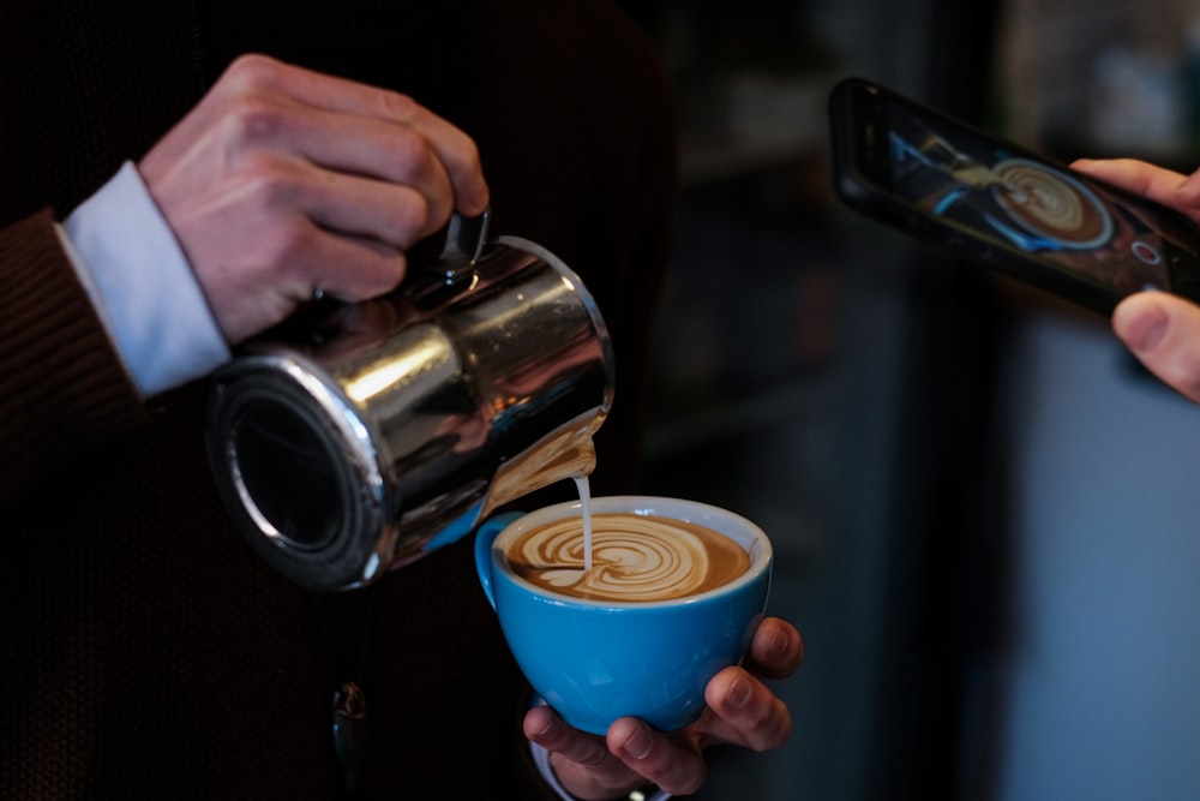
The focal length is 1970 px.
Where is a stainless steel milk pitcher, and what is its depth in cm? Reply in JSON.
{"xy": [409, 411], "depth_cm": 57.1}
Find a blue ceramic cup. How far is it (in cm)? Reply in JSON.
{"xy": [624, 633], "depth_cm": 63.6}
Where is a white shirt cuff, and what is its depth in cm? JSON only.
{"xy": [142, 285], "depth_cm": 58.3}
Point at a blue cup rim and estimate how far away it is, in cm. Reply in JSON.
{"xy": [642, 507], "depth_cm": 73.0}
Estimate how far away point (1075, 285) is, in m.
0.653
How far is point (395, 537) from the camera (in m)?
0.576
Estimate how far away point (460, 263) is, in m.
0.613
